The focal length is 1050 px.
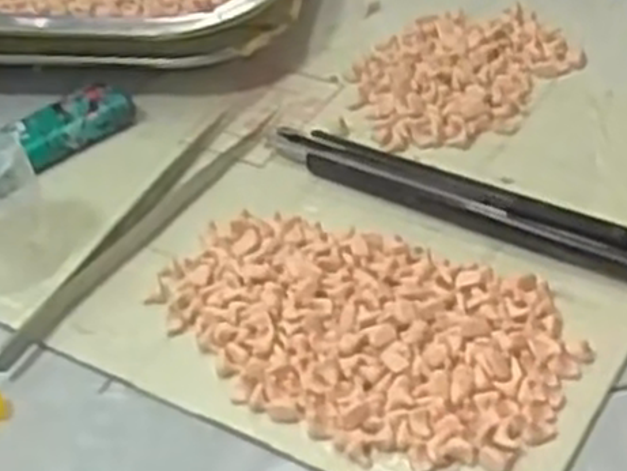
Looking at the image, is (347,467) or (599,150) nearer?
(347,467)

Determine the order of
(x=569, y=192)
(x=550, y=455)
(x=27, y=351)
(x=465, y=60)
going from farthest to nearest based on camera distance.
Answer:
(x=465, y=60)
(x=569, y=192)
(x=27, y=351)
(x=550, y=455)

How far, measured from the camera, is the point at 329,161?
33.8 centimetres

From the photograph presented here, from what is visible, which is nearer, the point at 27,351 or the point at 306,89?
the point at 27,351

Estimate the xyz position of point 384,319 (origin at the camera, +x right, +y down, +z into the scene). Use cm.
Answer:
(1.9, 2.2, 27.7)

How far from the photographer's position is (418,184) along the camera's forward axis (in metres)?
0.32

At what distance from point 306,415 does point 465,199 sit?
0.09 meters

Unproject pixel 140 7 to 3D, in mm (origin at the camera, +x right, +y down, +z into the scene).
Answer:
(-65, -85, 402)

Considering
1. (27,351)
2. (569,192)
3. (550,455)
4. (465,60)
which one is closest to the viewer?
(550,455)

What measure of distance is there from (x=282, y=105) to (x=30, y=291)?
0.12m

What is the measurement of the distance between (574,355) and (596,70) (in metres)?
0.14

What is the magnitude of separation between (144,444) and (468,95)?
6.49 inches

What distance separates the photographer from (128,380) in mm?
282

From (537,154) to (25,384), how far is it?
0.570ft

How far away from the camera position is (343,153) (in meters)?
0.34

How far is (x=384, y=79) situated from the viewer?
0.37 meters

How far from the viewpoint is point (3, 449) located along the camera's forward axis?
0.27 metres

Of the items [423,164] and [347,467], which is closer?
[347,467]

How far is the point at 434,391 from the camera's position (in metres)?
0.26

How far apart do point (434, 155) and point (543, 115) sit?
0.04 m

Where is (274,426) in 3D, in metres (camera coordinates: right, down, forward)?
(-0.010, 0.048, 0.263)

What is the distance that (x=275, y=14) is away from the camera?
397 millimetres

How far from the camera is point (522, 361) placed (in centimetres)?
26.5
